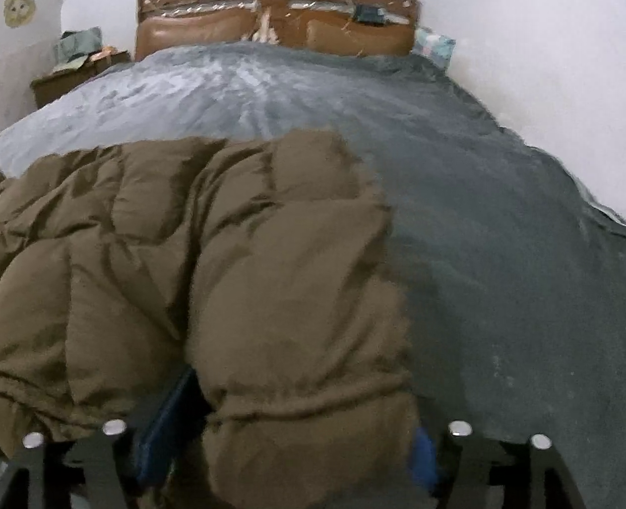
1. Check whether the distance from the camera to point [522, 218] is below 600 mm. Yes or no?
yes
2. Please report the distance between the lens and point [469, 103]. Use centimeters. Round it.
103 cm
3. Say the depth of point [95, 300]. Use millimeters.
118 mm
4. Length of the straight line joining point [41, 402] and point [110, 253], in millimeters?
84 mm
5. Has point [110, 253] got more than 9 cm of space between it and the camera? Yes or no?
yes
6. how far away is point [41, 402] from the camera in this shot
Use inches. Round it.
3 in
